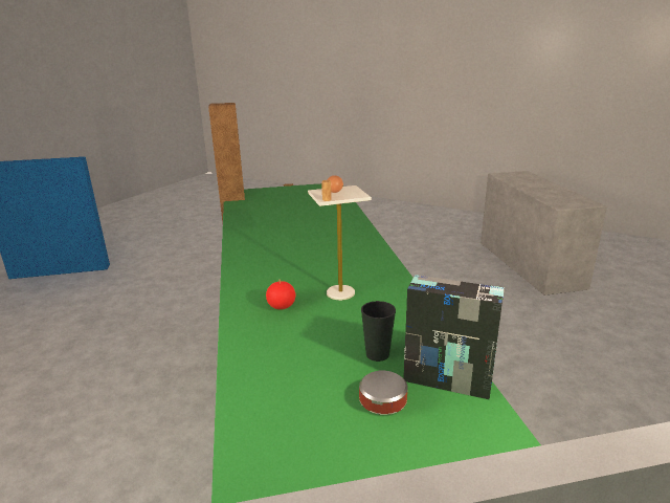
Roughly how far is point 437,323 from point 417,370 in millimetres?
111

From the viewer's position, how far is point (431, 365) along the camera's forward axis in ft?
2.90

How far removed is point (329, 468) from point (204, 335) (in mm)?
1709

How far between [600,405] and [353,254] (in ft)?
3.83

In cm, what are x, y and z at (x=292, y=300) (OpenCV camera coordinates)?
(-10.0, 11.5, 115.8)

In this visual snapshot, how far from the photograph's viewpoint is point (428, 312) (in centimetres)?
84.5

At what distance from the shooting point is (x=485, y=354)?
32.93 inches

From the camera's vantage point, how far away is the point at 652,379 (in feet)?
6.43

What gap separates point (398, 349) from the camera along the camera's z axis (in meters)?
1.01

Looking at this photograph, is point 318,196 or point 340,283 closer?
point 318,196

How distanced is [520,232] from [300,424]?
2.28 m

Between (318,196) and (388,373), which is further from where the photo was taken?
(318,196)

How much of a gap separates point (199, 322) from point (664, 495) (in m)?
2.39

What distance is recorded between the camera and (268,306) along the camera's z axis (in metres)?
1.19

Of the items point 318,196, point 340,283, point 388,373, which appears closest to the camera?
point 388,373

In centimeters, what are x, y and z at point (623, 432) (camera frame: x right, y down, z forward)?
(12.9, 8.1, 21.8)

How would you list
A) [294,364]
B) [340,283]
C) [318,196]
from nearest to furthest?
1. [294,364]
2. [318,196]
3. [340,283]

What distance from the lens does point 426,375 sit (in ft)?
2.94

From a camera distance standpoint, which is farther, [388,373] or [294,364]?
[294,364]

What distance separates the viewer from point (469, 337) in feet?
2.74

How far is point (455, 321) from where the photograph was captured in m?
0.83

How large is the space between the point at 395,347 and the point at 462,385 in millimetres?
182

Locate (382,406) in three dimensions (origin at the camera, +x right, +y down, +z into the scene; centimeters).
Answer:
(8.0, 26.1, 82.8)
